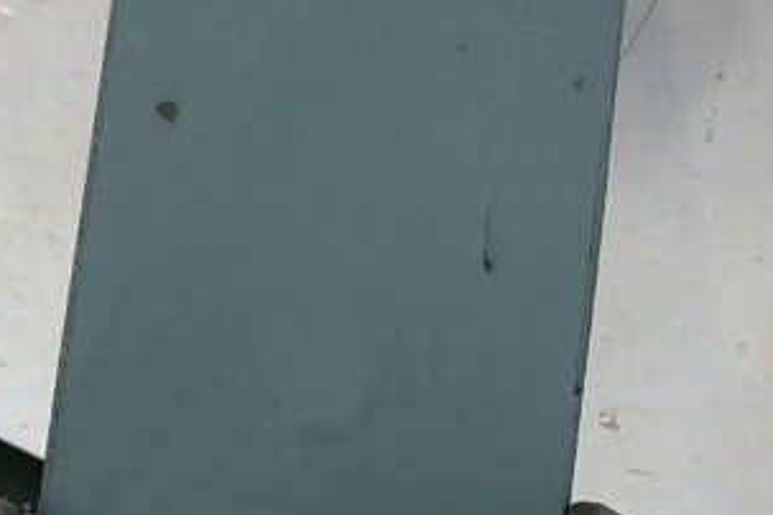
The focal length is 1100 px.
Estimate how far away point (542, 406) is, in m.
0.148
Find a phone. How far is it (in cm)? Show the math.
Position in the image: (312, 444)
Edges: (61, 370), (575, 432)
Apparent span = √((575 − 61)² + (432 − 370)²) = 518 px
Actual span ≈ 7.0 cm
Distance from the camera = focal length × actual span ÷ apparent span = 1100 × 7.0 ÷ 518 = 14.9 cm
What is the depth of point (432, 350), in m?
0.151
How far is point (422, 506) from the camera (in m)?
0.147
